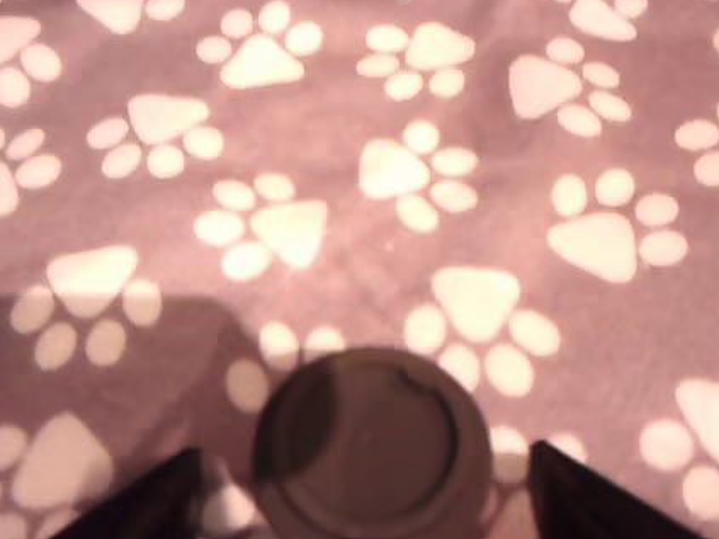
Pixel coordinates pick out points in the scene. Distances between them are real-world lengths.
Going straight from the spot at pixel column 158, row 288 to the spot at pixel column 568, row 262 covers 9 centimeters.
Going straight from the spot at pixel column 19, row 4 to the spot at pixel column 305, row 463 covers 18 centimeters.
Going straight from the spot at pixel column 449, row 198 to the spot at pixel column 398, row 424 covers 9 centimeters.
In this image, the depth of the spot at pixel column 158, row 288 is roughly 17 centimeters.
